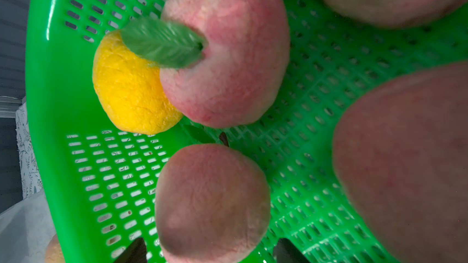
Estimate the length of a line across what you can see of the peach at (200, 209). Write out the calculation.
Actual size ≈ 5.9 cm
Edge pixels: (155, 209), (269, 209)
Size in the image = 269 − 155 = 114 px
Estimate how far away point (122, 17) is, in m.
0.14
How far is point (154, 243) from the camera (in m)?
0.12
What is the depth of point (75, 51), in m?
0.13
